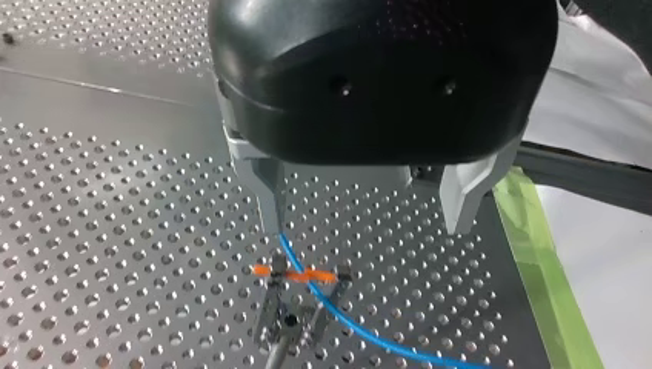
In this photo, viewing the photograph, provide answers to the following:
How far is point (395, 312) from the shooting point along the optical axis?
37.5 centimetres

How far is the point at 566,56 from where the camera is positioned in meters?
0.766

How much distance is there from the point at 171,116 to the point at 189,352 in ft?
0.782

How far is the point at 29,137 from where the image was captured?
397 millimetres

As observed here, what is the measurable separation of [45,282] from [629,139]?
27.51 inches

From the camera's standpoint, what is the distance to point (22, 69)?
1.464ft

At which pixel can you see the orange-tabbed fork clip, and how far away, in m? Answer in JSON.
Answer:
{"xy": [292, 320], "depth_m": 0.217}

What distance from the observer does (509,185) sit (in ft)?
1.642

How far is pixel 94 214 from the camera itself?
0.363 metres

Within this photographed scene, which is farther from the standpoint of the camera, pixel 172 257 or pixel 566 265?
pixel 566 265

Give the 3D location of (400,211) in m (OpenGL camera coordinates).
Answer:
(0.066, -0.012, -0.443)

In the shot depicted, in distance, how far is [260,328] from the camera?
0.210 m

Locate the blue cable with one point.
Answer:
[346,323]

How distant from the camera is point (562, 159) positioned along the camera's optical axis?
22.60 inches

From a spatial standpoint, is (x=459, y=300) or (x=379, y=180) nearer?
(x=459, y=300)

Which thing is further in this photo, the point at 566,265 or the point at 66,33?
the point at 66,33

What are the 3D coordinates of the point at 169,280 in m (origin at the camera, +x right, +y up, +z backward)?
(-0.118, -0.060, -0.343)

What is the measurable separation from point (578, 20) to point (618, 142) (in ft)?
1.341

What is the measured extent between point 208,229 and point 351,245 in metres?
0.120
